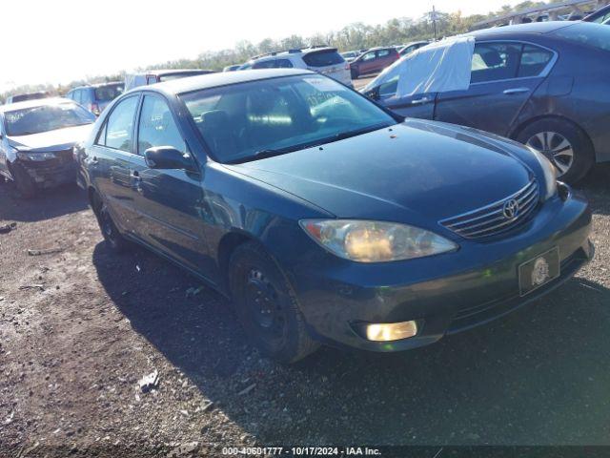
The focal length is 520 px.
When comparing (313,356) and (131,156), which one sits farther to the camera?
(131,156)

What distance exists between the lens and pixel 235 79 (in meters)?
4.06

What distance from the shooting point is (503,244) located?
2494mm

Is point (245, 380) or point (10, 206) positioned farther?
point (10, 206)

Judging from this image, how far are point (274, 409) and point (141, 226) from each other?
7.42 ft

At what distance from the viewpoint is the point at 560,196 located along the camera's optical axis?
304cm

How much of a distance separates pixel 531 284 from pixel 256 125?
203cm

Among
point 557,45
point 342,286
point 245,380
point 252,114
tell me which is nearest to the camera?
point 342,286

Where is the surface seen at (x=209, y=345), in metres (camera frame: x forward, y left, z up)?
(3.45, 0.63, -0.77)

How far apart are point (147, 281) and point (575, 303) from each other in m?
3.44

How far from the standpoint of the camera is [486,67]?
5.47 metres

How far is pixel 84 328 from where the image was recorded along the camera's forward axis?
13.2ft

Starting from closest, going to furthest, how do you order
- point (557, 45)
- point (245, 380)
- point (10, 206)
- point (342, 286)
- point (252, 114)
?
point (342, 286) → point (245, 380) → point (252, 114) → point (557, 45) → point (10, 206)

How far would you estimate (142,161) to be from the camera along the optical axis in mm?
4027

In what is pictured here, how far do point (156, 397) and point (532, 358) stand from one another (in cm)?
211

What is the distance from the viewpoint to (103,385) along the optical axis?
3.24m

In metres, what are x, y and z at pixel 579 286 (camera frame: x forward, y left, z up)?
(3.36, -1.76, -0.37)

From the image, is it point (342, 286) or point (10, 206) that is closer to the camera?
point (342, 286)

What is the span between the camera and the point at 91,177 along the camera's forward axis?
17.1 ft

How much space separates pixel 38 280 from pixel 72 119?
559 cm

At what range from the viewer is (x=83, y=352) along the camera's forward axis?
3670mm

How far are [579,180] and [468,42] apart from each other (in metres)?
1.88

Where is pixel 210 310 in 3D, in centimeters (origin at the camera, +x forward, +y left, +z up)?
(393, 71, -61)
